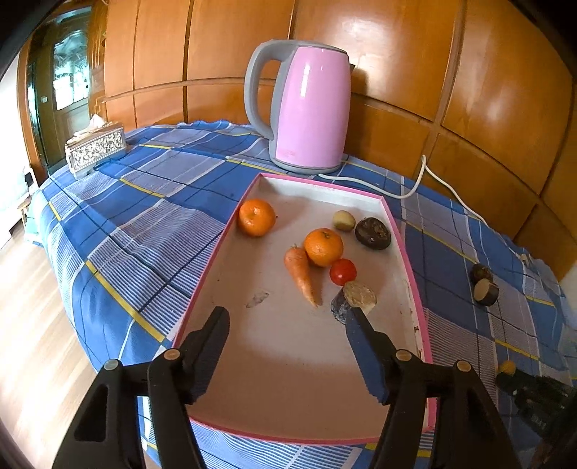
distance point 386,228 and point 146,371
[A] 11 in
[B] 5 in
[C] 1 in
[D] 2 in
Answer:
A
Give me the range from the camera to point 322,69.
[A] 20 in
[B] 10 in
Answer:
B
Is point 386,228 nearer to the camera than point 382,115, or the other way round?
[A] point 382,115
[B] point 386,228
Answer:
B
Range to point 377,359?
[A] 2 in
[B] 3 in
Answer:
B
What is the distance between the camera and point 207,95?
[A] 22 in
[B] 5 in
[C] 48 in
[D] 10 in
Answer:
A
